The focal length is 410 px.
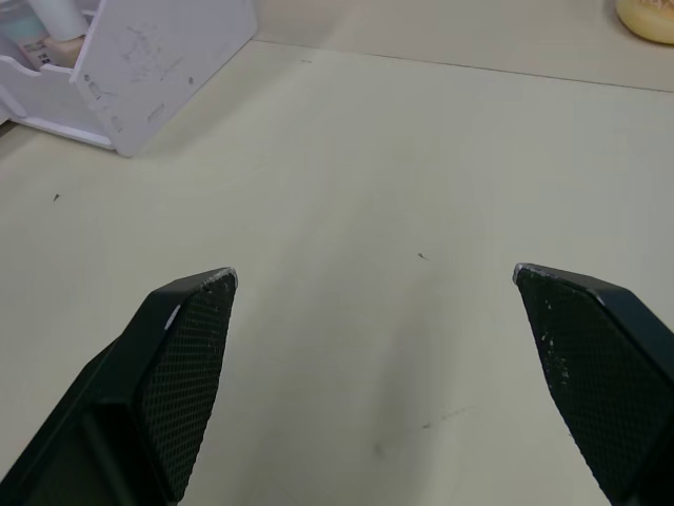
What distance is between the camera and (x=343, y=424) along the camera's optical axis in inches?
7.12

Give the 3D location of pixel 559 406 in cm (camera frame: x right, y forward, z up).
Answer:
(4.6, 8.4, -3.2)

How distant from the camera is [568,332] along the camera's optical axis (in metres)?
0.080

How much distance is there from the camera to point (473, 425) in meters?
0.171

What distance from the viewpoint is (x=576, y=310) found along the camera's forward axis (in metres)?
0.077

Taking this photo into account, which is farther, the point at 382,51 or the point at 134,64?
the point at 382,51

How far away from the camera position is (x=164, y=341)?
0.064 metres

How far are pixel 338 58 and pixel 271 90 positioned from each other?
66 millimetres

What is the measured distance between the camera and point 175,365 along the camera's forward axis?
67 mm

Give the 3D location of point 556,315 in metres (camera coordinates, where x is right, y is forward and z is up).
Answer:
(0.046, 0.084, -0.014)

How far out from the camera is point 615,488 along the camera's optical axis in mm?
67

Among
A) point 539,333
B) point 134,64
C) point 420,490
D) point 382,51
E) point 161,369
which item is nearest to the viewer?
point 161,369

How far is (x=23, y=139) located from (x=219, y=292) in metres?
0.365

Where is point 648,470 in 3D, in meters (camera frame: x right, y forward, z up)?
(0.047, 0.061, -0.033)

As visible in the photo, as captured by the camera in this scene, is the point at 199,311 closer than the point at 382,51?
Yes

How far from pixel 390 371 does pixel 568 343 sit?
0.121 m

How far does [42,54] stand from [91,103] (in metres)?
0.063

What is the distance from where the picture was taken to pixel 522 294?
3.93 inches

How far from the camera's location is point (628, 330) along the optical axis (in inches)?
2.56

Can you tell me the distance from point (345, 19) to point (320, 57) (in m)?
0.063

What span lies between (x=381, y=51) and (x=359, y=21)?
2.29 inches

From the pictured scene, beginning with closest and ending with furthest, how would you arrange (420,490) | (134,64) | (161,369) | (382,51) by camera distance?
1. (161,369)
2. (420,490)
3. (134,64)
4. (382,51)

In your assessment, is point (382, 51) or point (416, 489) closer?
point (416, 489)
